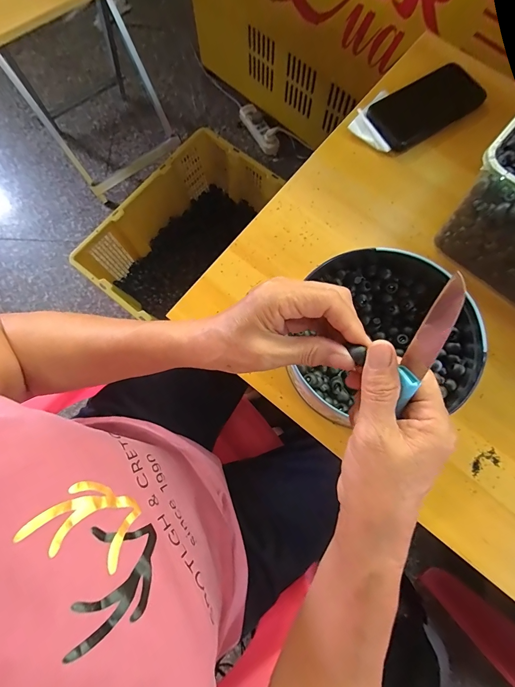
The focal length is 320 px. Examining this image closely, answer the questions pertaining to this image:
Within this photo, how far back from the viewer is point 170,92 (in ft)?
3.82

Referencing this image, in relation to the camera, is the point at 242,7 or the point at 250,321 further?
the point at 242,7

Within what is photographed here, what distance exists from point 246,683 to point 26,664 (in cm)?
33.1

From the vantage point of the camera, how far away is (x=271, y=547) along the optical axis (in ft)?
1.43

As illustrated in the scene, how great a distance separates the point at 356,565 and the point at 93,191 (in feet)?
3.71

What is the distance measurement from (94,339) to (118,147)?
40.98 inches

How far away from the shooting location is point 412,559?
0.82 m

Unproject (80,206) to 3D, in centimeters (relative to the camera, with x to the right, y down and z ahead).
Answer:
(-56.0, -43.5, 101.8)

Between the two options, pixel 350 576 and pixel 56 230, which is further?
pixel 56 230

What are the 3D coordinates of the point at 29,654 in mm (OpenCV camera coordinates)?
(-103, 140, 145)

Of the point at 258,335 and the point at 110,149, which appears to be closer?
the point at 258,335

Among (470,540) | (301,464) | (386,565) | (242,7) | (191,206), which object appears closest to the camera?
(386,565)

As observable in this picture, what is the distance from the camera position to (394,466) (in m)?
0.20

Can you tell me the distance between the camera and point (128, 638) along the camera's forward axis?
16.9 centimetres

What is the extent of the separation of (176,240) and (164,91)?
0.67 meters

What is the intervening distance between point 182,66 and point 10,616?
1.48 m

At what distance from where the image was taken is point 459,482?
356 mm

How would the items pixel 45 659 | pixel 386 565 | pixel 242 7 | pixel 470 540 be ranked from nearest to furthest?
pixel 45 659 → pixel 386 565 → pixel 470 540 → pixel 242 7

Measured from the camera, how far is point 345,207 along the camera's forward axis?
0.43m

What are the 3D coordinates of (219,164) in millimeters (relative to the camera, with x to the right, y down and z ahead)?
(-106, -493, 887)

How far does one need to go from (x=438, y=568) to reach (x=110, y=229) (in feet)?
3.71

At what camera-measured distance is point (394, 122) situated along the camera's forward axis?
451 mm

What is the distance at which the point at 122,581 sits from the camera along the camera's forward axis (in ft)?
0.61
